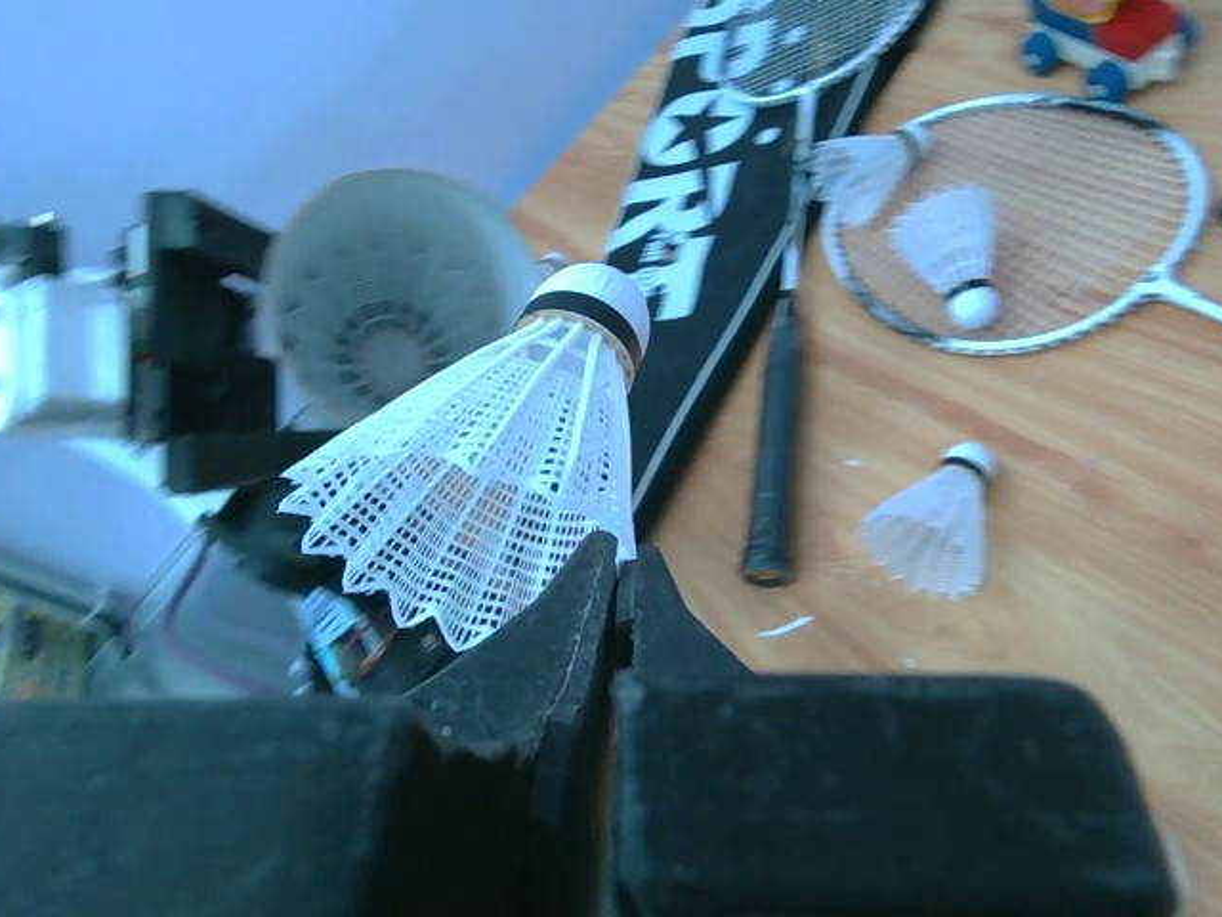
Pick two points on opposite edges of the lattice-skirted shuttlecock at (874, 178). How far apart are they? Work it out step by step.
Actual span ≈ 5.2 cm
Opposite edges: (866, 134), (880, 209)
Apparent span = sqrt((880 - 866)^2 + (209 - 134)^2) = 76 px
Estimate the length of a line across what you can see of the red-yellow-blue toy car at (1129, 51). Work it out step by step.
Actual span ≈ 10.3 cm
Opposite edges: (1020, 51), (1190, 51)
Apparent span = 1190 - 1020 = 170 px
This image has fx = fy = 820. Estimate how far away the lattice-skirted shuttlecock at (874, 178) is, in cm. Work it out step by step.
Distance = focal length * actual span / apparent span = 820 * 5.2 / 76 = 56.1 cm
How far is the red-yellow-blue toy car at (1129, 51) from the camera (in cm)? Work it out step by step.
Distance = focal length * actual span / apparent span = 820 * 10.3 / 170 = 49.7 cm
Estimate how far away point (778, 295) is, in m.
0.580
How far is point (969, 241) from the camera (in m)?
0.471
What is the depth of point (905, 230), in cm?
49.0
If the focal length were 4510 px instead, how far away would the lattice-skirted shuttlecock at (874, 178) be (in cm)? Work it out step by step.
Distance = focal length * actual span / apparent span = 4510 * 5.2 / 76 = 308.6 cm
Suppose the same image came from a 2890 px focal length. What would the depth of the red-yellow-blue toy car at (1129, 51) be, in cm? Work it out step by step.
Distance = focal length * actual span / apparent span = 2890 * 10.3 / 170 = 175.1 cm
